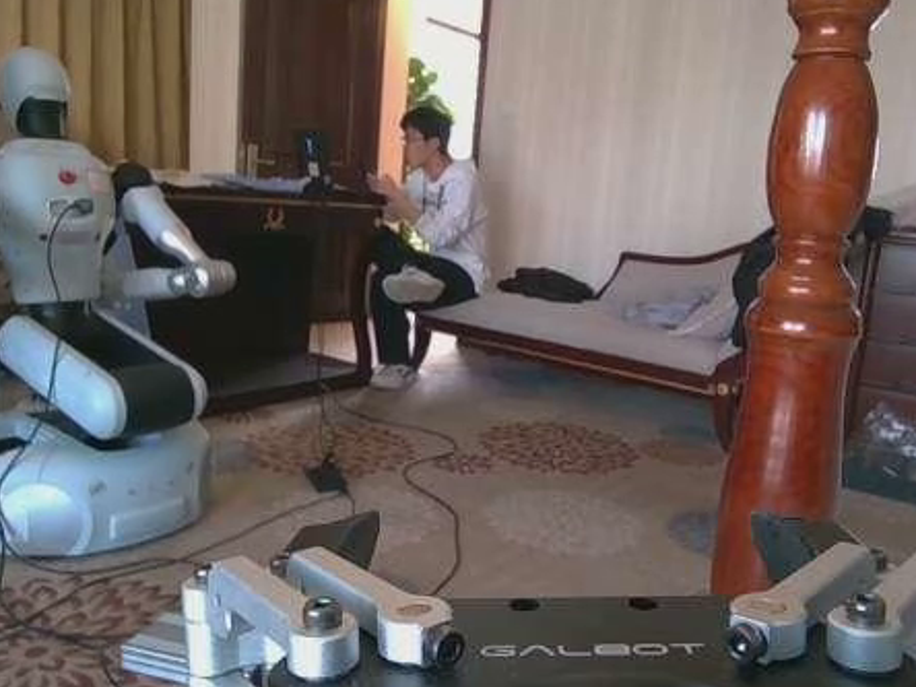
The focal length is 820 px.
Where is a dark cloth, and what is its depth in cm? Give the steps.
Location: (545, 283)
Endpoints: (511, 277), (593, 293)
Size in the image = √((593 - 511)² + (293 - 277)²) = 84 px
Actual size ≈ 41.9 cm
Depth = focal length · actual size / size in the image = 820 · 41.9 / 84 = 409.0 cm
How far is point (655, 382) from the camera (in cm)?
327.4
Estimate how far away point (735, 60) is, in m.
3.679
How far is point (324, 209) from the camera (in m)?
3.160
